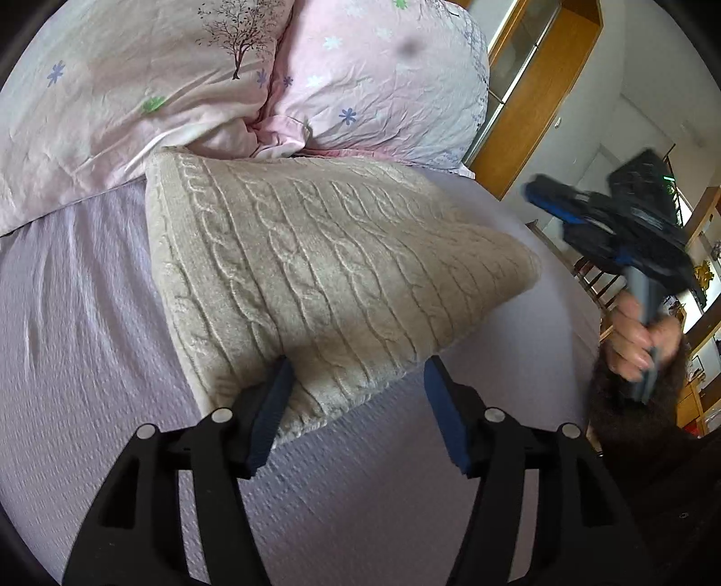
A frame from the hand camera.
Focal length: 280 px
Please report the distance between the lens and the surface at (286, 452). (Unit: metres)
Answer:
0.11 m
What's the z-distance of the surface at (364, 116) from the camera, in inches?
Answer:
12 in
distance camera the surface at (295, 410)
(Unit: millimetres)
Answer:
102 mm
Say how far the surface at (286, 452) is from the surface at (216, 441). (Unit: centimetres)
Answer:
6 cm
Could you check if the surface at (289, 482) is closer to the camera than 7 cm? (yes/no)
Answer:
no
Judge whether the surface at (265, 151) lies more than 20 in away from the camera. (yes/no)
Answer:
no
